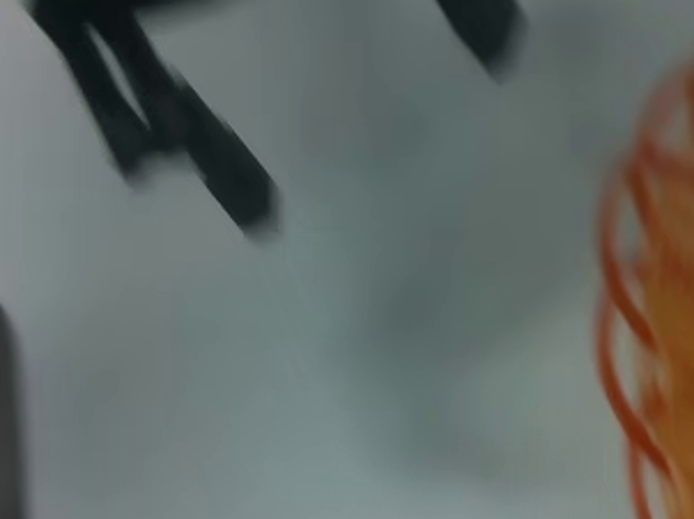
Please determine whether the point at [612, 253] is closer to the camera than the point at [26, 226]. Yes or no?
Yes.

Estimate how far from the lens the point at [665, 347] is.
31.6 cm, roughly.

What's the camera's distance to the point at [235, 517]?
Roughly 34.8 cm.

